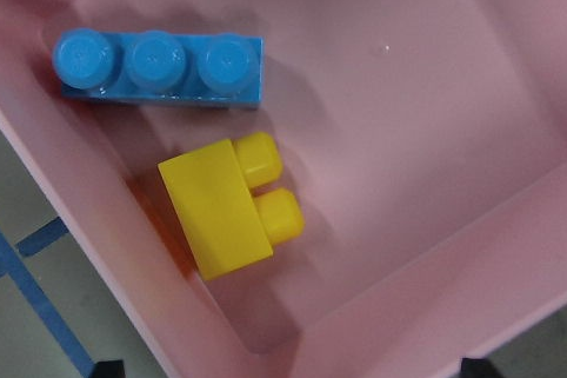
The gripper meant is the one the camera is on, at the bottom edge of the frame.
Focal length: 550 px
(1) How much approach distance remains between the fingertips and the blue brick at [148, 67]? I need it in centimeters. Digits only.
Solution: 8.1
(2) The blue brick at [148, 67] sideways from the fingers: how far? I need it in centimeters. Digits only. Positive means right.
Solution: -5.7
